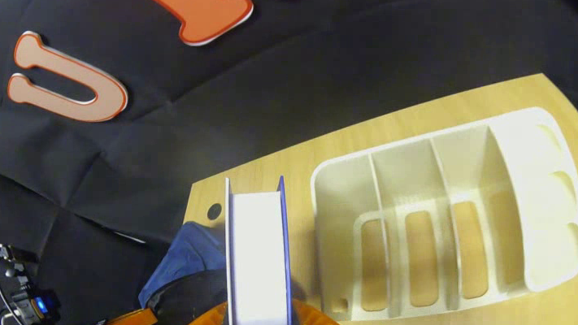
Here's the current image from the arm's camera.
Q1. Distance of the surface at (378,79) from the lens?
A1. Around 43 cm

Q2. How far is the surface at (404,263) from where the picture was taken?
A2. Around 38 cm

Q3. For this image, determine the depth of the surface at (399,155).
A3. Around 32 cm

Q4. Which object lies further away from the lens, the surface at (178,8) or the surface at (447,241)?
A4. The surface at (447,241)

